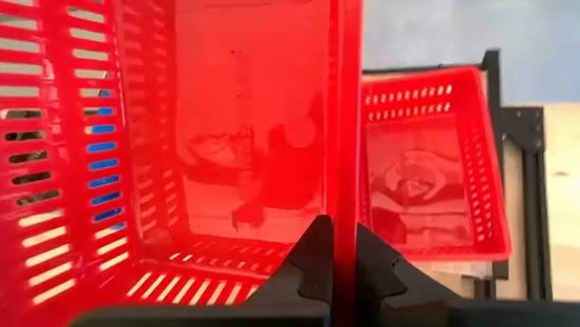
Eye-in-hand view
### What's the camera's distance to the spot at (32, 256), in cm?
15.3

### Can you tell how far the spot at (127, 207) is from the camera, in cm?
20.9

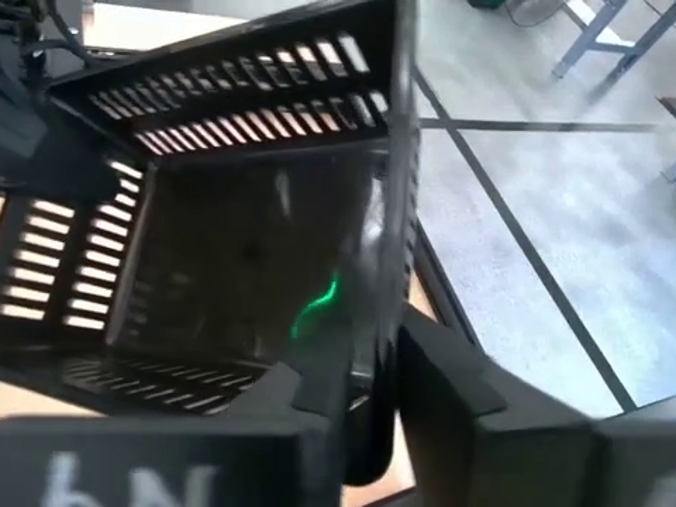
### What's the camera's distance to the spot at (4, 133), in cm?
16.2

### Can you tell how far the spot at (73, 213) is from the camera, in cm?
20.1

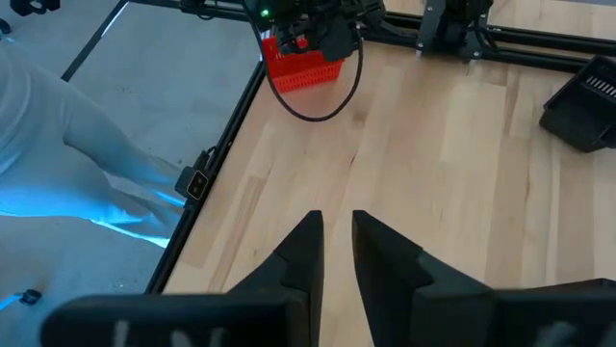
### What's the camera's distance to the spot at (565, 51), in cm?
61.0

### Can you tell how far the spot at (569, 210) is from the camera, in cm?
48.9

